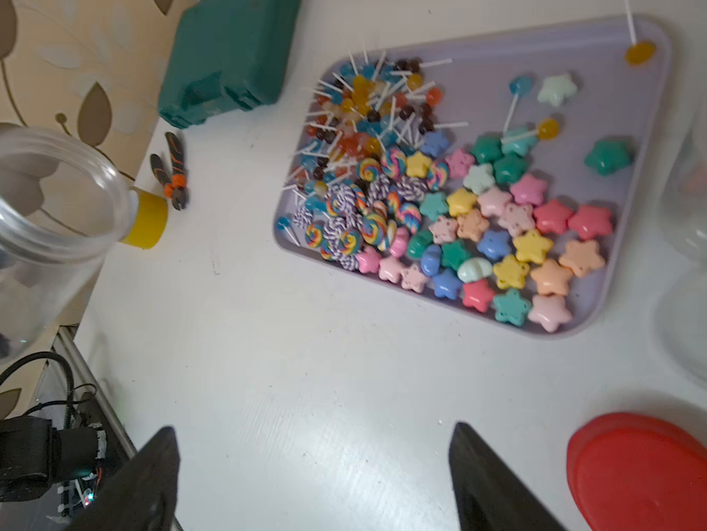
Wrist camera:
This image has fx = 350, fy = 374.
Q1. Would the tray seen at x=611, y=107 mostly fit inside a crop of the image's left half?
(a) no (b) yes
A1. (a) no

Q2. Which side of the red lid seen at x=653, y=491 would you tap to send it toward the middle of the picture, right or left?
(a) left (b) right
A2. (b) right

